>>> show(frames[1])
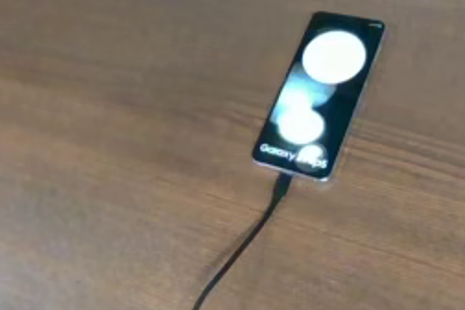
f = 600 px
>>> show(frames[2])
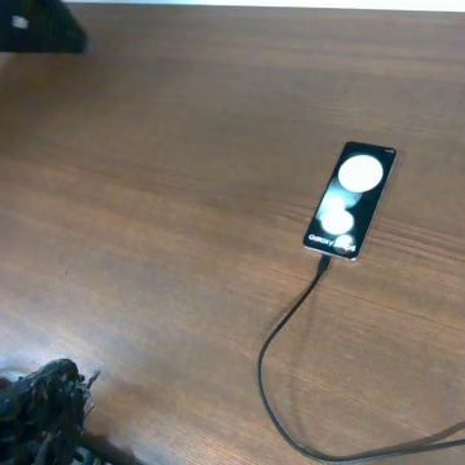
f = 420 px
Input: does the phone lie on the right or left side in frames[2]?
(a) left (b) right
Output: (b) right
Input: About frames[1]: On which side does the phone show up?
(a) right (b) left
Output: (a) right
